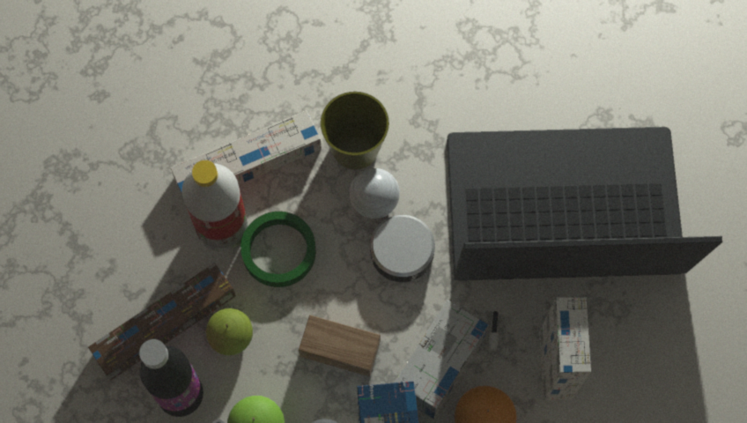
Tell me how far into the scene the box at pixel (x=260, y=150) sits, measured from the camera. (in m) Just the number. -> 1.81
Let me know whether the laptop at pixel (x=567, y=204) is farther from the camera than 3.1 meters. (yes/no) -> No.
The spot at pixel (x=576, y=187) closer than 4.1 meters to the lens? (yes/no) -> Yes.
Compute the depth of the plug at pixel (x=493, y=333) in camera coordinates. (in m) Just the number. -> 1.76
